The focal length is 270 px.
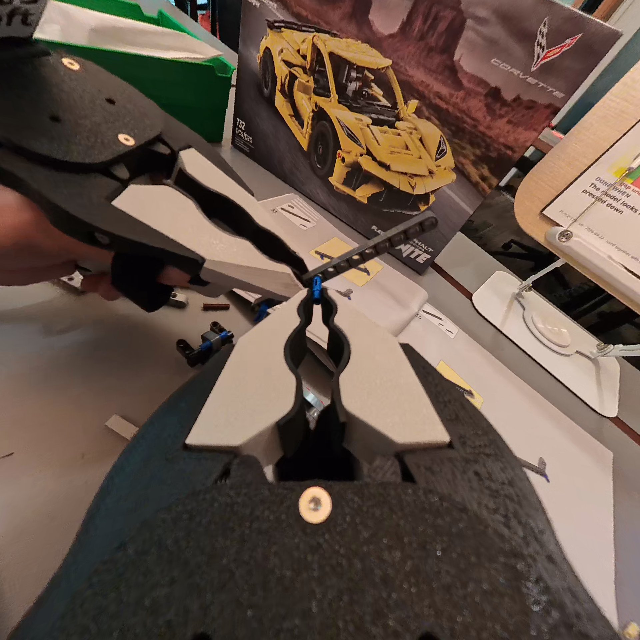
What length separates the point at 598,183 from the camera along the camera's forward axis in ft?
0.899

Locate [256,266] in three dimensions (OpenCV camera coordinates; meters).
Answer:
(-0.032, -0.027, 0.136)

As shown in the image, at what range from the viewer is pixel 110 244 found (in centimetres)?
10.8

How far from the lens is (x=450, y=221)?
13.37 inches

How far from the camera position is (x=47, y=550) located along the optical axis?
14.1cm

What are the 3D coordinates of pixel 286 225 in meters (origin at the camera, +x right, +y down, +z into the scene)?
(-0.047, -0.130, 0.370)

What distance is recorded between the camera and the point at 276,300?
158 mm

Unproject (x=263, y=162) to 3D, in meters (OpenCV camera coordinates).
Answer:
(-0.093, -0.257, 0.438)

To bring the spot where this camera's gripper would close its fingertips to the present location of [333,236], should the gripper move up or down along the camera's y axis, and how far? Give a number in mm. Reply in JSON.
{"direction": "up", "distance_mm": 107}

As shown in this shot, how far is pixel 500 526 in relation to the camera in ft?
0.164

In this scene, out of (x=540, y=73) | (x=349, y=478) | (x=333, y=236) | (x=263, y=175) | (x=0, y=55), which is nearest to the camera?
(x=0, y=55)

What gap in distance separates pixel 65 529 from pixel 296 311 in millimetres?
179

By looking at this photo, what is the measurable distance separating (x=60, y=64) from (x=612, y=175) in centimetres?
43.3

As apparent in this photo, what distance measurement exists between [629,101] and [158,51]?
1.667ft

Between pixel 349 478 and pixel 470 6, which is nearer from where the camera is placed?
pixel 349 478

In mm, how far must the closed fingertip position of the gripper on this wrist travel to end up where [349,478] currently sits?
137

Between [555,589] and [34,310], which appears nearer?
[555,589]

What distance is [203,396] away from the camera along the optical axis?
0.076m

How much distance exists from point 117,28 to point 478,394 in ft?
1.812

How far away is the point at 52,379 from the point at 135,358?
4.8cm

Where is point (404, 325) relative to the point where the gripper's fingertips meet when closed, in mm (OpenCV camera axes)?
(98, 21, 154)

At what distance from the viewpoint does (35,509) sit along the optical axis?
14.8 centimetres

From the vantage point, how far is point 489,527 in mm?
47

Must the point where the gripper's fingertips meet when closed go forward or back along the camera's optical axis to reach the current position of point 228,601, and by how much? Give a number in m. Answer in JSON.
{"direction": "back", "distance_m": 0.113}

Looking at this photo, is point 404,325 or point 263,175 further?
point 263,175

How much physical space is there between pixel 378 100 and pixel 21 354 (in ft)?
1.351

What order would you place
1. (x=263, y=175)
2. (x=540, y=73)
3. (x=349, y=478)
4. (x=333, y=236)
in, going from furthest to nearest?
(x=263, y=175), (x=333, y=236), (x=540, y=73), (x=349, y=478)
